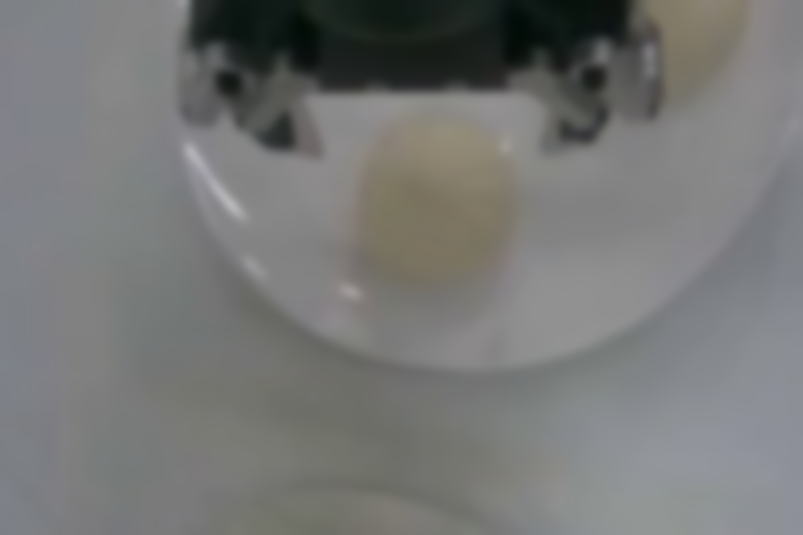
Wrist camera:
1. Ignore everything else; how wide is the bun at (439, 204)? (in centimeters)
7.5
